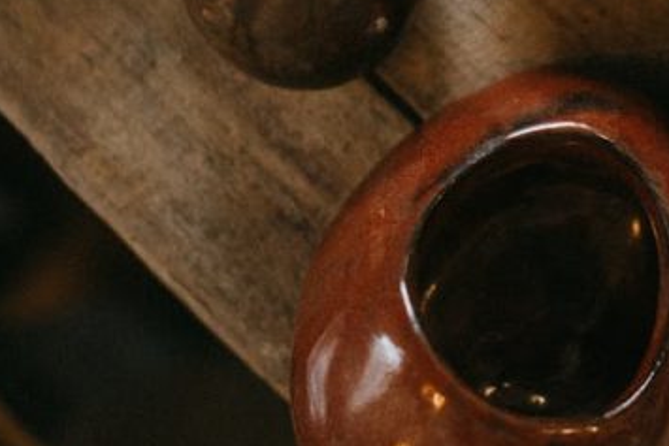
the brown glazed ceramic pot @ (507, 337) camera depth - 55.7 centimeters
